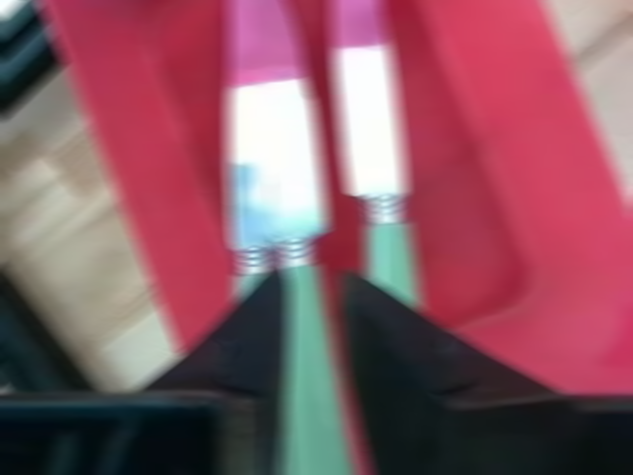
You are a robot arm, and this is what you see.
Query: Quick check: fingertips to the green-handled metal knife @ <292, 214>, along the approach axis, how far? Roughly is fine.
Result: Around 5 centimetres.
